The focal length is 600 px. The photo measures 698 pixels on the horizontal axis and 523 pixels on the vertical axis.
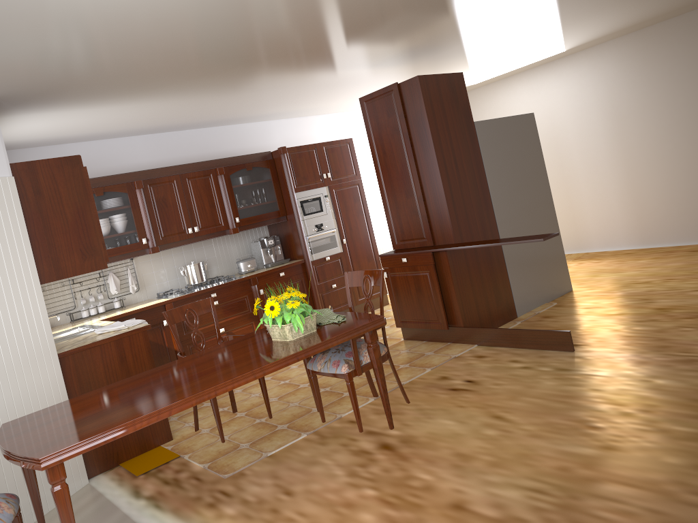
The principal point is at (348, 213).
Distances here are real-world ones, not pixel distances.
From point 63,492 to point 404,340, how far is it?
3.65 metres

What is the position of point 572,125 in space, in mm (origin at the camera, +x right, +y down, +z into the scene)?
(2788, -1093, 7502)

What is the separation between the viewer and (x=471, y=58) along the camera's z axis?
6.06 meters

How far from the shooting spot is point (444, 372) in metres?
4.27

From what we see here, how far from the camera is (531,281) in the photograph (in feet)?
17.9

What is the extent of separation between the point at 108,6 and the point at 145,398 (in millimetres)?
1727

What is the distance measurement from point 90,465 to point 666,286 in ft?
15.4

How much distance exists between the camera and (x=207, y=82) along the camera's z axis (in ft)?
15.0

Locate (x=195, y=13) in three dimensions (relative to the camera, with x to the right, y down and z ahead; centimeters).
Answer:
(-78, -101, 305)

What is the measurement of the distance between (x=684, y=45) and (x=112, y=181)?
595cm

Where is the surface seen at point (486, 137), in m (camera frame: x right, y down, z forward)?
(1.21, -0.67, 5.29)

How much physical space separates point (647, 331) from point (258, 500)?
2826 millimetres

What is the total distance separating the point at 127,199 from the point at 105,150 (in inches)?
28.3

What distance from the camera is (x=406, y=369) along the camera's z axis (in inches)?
178

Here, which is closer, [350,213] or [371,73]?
[371,73]

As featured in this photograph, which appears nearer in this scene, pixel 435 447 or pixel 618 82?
pixel 435 447

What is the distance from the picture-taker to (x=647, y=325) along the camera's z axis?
169 inches

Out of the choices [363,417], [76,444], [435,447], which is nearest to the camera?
[76,444]

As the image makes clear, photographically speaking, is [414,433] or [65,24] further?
[414,433]

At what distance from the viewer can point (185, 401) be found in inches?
89.9

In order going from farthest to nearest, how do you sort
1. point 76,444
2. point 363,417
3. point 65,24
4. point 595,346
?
point 595,346 → point 363,417 → point 65,24 → point 76,444

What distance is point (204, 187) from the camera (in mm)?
5997

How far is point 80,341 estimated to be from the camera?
13.4ft
